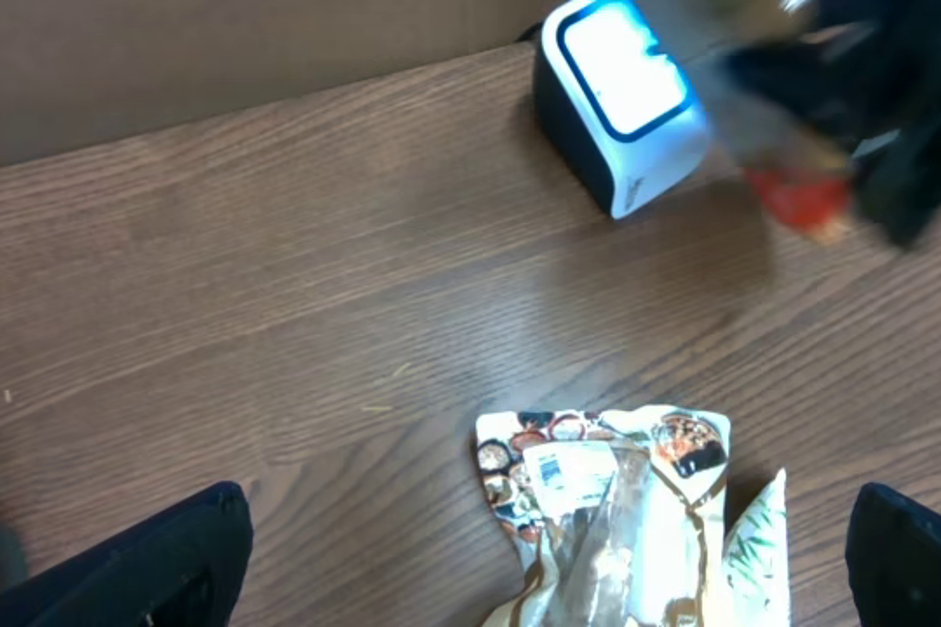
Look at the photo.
Give me the fingertip distance to the white barcode scanner seen at [621, 119]. [cm] Just the number.
30.2
